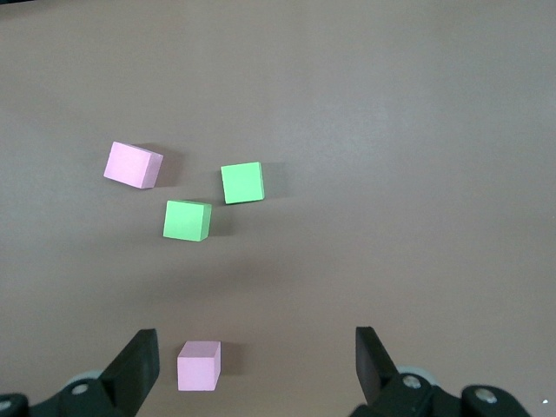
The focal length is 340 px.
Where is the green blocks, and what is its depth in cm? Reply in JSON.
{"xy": [187, 220], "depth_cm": 53.5}
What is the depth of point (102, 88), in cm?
57.8
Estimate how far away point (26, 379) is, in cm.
62.8
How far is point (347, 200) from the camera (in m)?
0.593
